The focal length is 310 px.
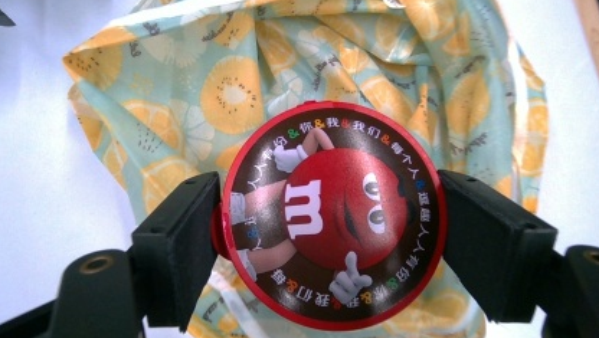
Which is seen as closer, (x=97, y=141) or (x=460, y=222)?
(x=460, y=222)

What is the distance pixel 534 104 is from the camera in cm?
21.0

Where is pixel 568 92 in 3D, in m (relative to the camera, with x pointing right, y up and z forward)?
(0.245, 0.070, 0.282)

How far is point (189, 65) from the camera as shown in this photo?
0.197m

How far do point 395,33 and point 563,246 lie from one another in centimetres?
21.5

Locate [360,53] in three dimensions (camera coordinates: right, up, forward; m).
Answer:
(0.045, 0.084, 0.228)

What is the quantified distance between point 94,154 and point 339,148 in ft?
0.593

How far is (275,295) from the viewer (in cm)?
8.3

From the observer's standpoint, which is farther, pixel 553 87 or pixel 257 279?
pixel 553 87

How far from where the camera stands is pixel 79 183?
0.639 ft

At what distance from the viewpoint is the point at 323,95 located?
219 millimetres

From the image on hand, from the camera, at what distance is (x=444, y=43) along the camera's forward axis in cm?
21.4

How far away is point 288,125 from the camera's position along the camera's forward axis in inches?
3.47

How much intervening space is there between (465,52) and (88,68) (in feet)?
0.735

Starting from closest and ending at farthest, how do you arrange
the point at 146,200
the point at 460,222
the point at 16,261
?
1. the point at 460,222
2. the point at 146,200
3. the point at 16,261

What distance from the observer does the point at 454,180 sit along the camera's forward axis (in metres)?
0.086

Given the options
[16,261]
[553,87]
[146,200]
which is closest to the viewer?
[146,200]

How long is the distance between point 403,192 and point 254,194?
4.1cm

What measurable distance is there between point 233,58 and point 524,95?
0.194m

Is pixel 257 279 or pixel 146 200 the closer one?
pixel 257 279

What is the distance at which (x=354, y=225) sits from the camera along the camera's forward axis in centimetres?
8.5

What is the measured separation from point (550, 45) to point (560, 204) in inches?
5.97

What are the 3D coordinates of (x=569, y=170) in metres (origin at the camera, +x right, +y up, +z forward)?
(0.231, -0.001, 0.265)
